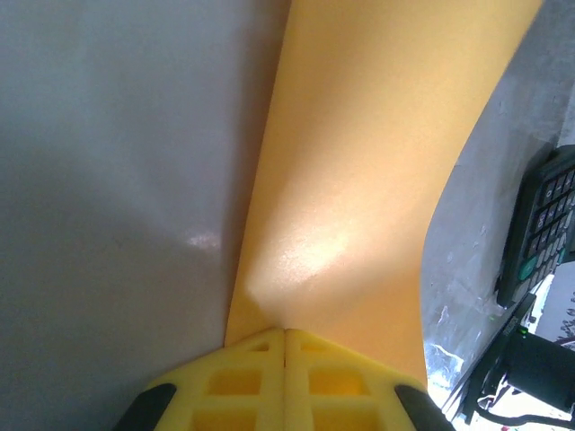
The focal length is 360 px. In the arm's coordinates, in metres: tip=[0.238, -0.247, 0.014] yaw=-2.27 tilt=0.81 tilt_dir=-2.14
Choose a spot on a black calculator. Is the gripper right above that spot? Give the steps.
Black calculator: at (537, 244)
Spot straight below the gripper: (279, 344)
Error right in the picture ≈ 0.259 m
Error up in the picture ≈ -0.047 m (as if seen from straight overhead; perspective puts the point's pixel above the landing spot)
Picture right, in the arm's axes = (cos(yaw), sin(yaw)) = (cos(-2.27), sin(-2.27)) = (-0.644, -0.765)
Picture up, in the arm's axes = (-sin(yaw), cos(yaw)) = (0.765, -0.644)
Move = error right · picture right + error up · picture up = 0.259 · (-0.644, -0.765) + (-0.047) · (0.765, -0.644) = (-0.203, -0.168) m
New position = tip + move = (0.238, -0.247) + (-0.203, -0.168) = (0.035, -0.415) m
Distance to move = √((-0.203)² + (-0.168)²) = 0.264 m
Lined up (within 0.02 m)? 0.264 ≥ 0.02, so no
